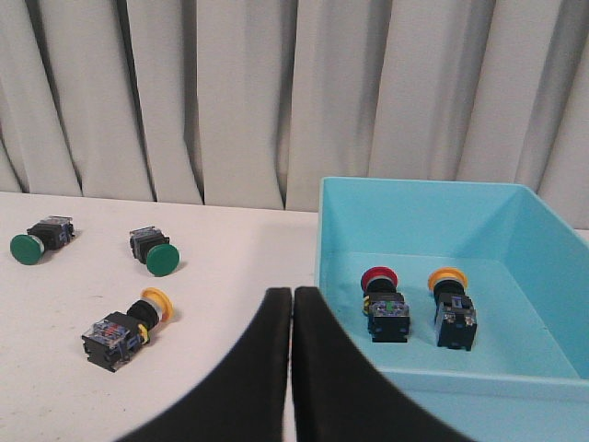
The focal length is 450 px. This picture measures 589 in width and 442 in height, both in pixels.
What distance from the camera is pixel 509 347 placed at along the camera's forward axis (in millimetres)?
427

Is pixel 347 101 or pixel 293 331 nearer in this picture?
pixel 293 331

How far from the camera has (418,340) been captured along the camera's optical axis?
437 millimetres

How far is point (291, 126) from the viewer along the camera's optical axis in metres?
0.64

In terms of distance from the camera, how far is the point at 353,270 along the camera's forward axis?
54.6 cm

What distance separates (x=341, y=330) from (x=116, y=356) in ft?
1.17

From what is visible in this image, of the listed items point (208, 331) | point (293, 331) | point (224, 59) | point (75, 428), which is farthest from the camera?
point (224, 59)

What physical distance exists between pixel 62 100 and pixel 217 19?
27.9 centimetres

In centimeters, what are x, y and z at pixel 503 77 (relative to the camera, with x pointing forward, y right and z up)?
(56.1, 26.1, 16.3)

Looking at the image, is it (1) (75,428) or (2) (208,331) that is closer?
(1) (75,428)

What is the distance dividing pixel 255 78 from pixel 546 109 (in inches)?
15.04

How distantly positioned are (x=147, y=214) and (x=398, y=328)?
424 millimetres

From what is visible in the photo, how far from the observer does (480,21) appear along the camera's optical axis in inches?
22.05

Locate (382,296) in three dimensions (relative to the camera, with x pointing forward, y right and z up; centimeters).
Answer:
(44.1, 8.8, -8.3)

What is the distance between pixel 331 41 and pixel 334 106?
0.271 feet

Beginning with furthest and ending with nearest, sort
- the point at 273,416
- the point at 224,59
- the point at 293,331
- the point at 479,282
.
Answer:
the point at 224,59 → the point at 479,282 → the point at 293,331 → the point at 273,416

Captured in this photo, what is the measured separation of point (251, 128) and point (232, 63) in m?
0.09

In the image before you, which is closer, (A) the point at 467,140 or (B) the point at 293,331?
(B) the point at 293,331

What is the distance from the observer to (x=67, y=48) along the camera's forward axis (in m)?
0.62

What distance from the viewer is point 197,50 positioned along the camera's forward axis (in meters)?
0.60

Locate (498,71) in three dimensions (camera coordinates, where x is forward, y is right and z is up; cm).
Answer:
(56.0, 25.3, 17.0)

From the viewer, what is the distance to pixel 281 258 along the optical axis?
57.9 cm

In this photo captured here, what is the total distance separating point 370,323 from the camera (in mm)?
432
